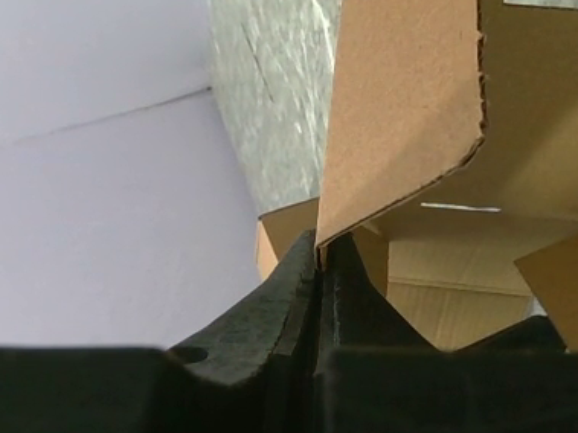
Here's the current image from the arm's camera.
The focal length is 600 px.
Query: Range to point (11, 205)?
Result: 864 mm
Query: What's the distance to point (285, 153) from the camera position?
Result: 611 mm
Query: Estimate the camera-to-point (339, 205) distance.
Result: 110 mm
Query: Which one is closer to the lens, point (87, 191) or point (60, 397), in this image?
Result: point (60, 397)
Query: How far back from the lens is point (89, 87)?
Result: 858 mm
